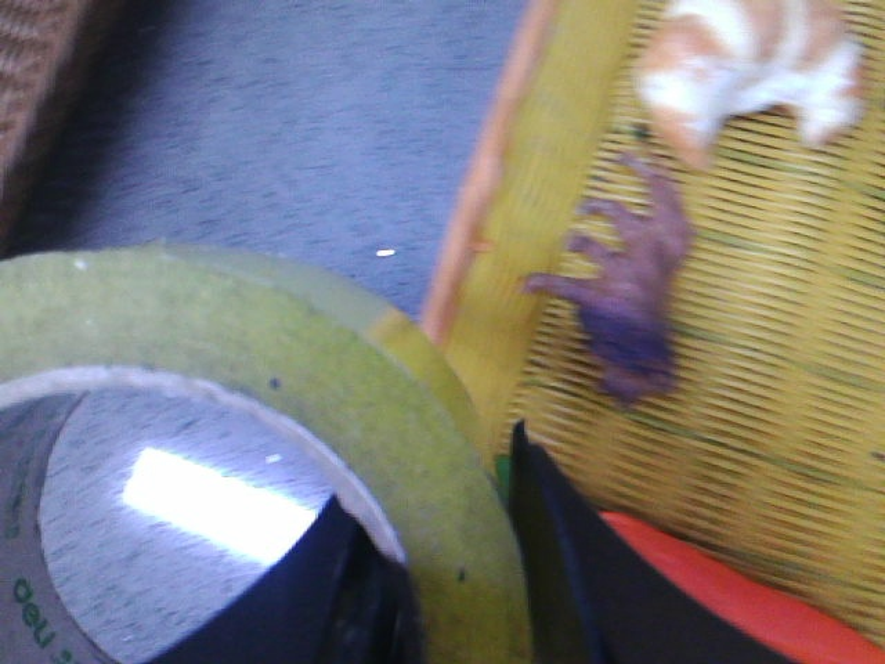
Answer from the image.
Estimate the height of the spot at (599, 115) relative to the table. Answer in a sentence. Its height is 2.5 centimetres.
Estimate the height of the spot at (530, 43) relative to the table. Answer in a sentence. Its height is 6.6 centimetres.
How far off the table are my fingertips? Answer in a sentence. The drop is 21.2 centimetres.
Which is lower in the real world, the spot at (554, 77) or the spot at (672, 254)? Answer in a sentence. The spot at (672, 254) is lower.
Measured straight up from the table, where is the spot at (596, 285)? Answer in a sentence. Its height is 3.9 centimetres.
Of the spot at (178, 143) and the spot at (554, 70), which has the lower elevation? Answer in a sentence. It's the spot at (178, 143).
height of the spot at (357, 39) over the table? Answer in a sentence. Its height is 0.0 centimetres.
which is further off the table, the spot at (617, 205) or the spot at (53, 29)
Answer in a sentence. It's the spot at (53, 29).
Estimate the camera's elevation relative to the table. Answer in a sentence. It's 33.3 centimetres up.
